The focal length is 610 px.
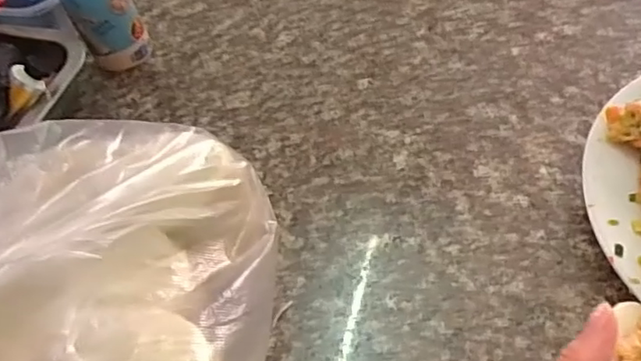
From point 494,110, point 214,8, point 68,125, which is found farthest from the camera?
point 214,8

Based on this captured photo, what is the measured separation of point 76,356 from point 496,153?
0.282 m

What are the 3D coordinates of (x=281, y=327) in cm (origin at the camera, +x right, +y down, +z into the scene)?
(-2.2, 8.6, 36.1)

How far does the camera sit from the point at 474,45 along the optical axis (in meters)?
0.485

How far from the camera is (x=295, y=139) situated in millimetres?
453

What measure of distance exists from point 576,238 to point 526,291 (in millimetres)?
50

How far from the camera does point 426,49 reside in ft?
1.608

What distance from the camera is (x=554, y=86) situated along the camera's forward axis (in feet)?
1.454

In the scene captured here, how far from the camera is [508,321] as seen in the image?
339 mm

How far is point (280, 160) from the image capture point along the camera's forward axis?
17.37 inches

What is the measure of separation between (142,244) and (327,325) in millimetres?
117

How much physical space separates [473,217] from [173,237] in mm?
185

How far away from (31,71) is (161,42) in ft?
0.419

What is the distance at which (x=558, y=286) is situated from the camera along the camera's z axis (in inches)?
13.64

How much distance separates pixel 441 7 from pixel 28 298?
0.395 m

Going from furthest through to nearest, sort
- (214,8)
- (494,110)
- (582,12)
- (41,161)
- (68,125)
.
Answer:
(214,8)
(582,12)
(494,110)
(68,125)
(41,161)

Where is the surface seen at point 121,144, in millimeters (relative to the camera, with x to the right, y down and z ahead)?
(-110, -20, 358)

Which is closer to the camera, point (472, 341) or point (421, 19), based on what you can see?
point (472, 341)

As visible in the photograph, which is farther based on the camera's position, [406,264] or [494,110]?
[494,110]

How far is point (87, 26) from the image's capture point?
19.55 inches

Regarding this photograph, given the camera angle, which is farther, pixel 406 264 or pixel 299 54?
pixel 299 54

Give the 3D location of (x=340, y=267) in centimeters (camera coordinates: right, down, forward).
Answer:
(1.3, 5.4, 38.0)

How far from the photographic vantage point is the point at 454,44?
488 millimetres
